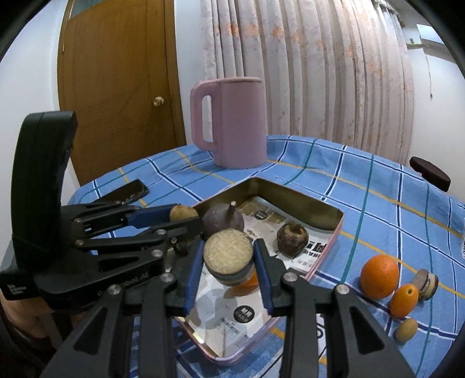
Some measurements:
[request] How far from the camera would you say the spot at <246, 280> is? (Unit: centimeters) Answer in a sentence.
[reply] It's roughly 11.6 centimetres from the lens.
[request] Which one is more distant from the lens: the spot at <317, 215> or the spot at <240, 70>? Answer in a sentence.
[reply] That would be the spot at <240, 70>.
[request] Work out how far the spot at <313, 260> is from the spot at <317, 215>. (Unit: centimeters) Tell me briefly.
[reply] Estimated: 6.2 centimetres.
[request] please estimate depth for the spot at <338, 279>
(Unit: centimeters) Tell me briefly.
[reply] About 14.9 centimetres.
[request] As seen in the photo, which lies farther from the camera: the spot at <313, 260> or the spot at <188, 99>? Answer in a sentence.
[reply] That would be the spot at <188, 99>.
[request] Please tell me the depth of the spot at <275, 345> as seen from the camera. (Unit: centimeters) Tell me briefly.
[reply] Around 10.5 centimetres.
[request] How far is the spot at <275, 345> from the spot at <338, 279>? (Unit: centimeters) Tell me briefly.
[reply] 9.8 centimetres or so.
